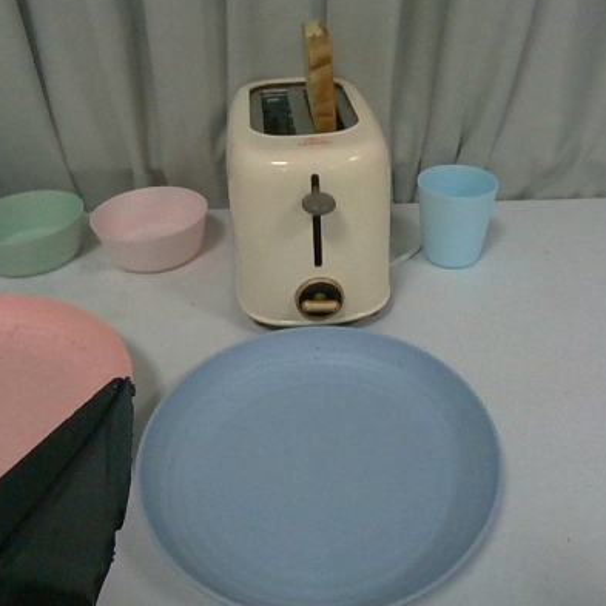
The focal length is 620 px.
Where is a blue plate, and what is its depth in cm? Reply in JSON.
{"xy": [319, 463], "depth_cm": 39.6}
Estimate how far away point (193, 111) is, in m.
0.634
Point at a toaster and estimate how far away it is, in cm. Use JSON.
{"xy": [310, 193], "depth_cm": 45.0}
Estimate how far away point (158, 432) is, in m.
0.402
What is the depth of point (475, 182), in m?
0.618
